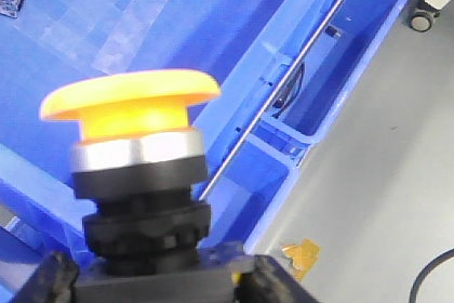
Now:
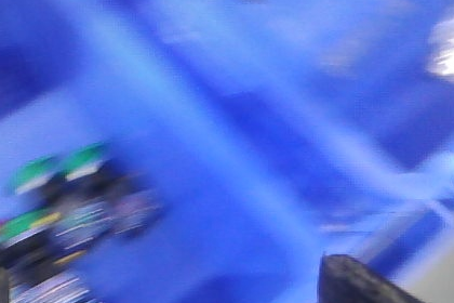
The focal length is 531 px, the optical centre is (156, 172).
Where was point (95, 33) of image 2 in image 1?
out of view
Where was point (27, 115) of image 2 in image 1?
out of view
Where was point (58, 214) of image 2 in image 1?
out of view
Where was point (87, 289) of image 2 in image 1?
out of view
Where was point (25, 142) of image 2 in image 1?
out of view
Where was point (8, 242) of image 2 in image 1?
out of view
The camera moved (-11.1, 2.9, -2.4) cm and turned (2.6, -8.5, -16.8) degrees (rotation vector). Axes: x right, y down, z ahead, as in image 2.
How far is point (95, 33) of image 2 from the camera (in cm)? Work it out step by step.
Match in image 1: out of view, so can't triangulate
Depth ≈ 33.9 cm
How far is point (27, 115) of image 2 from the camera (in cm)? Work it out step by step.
Match in image 1: out of view, so can't triangulate
Depth ≈ 45.6 cm
